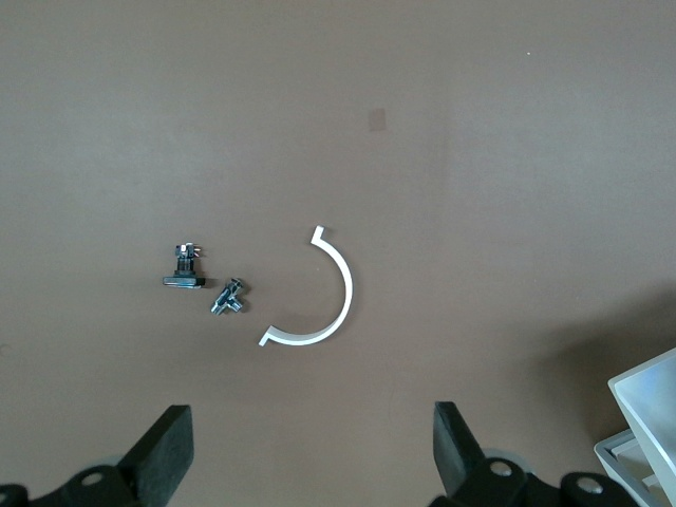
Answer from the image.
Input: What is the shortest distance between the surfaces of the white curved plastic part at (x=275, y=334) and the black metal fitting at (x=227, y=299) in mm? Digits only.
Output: 49
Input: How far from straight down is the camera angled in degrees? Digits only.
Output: 9
